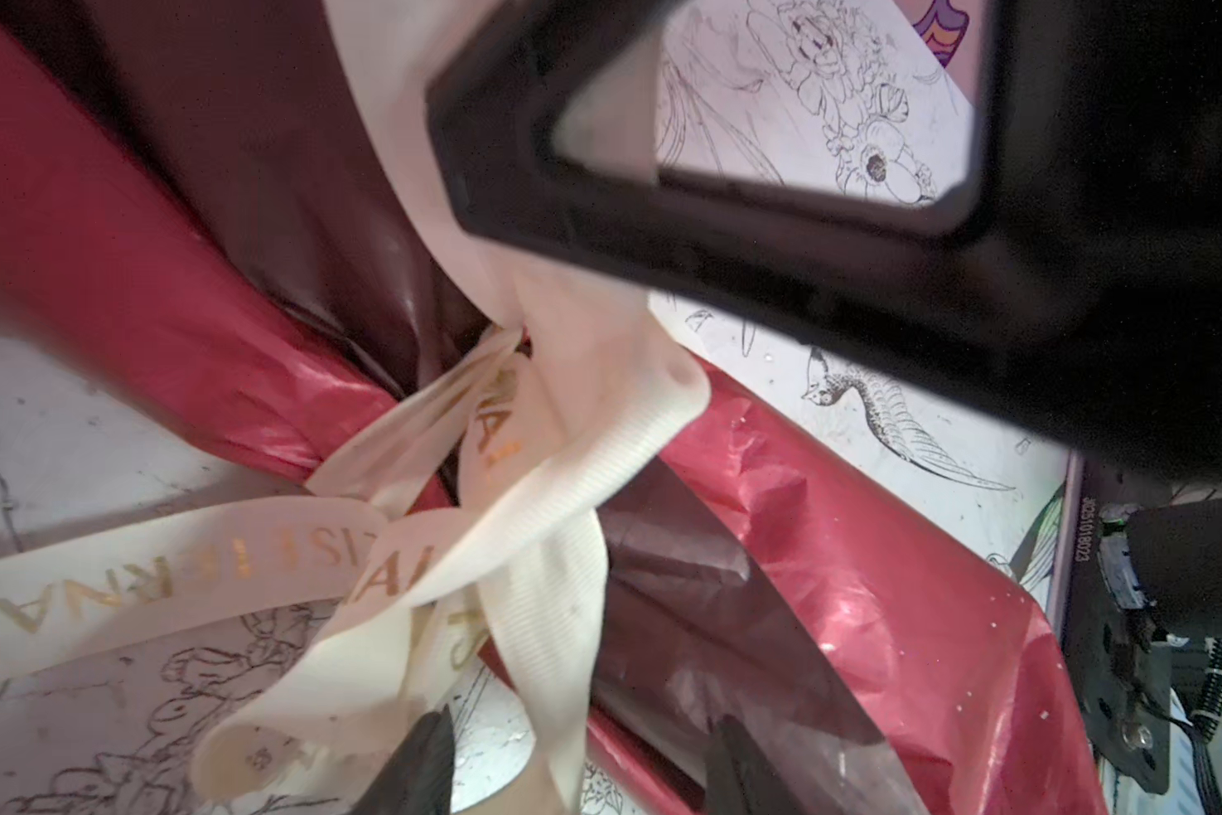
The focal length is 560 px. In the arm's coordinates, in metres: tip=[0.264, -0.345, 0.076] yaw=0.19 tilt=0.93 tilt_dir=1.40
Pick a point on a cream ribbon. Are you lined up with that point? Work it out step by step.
Cream ribbon: pixel (528, 495)
Where the gripper would land, going straight down: (559, 749)
Gap right in the picture: about -0.018 m
Gap up in the picture: about 0.035 m
Picture right, in the arm's axes = (cos(yaw), sin(yaw)) = (cos(0.19), sin(0.19)) = (0.982, 0.189)
Picture up, in the arm's axes = (-sin(yaw), cos(yaw)) = (-0.189, 0.982)
Move = gap right * picture right + gap up * picture up = -0.018 * (0.982, 0.189) + 0.035 * (-0.189, 0.982) = (-0.024, 0.031) m
New position = tip + move = (0.264, -0.345) + (-0.024, 0.031) = (0.240, -0.314) m
Distance to move = sqrt((-0.024)^2 + 0.031^2) = 0.039 m
Lined up (within 0.02 m)? 0.039 >= 0.02, so no
